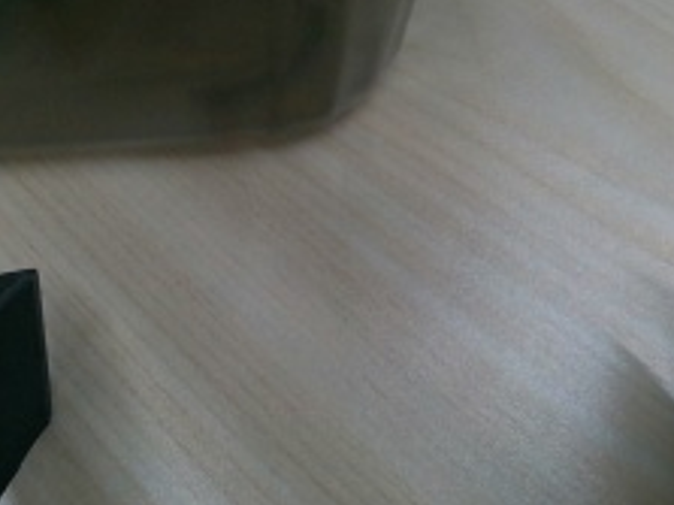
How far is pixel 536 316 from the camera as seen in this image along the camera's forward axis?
10.6 centimetres

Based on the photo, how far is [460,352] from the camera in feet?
0.336

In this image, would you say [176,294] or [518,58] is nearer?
[176,294]

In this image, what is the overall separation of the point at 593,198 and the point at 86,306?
87 millimetres

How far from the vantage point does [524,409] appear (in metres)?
0.099

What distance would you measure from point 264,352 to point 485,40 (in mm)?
76

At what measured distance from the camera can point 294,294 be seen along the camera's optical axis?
0.105 m

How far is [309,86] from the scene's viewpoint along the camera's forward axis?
11.7cm

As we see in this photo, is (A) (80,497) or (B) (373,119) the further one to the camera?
(B) (373,119)

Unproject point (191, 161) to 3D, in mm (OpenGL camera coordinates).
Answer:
(-26, 16, -115)

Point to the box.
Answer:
(34, 19)

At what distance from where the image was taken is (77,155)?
0.375 feet

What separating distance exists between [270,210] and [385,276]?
0.022 meters

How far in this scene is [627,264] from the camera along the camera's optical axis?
0.111 metres

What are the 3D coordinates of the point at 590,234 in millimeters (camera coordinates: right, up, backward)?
(42, 3, -113)

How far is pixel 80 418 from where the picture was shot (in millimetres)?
94

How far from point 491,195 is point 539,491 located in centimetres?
4.8
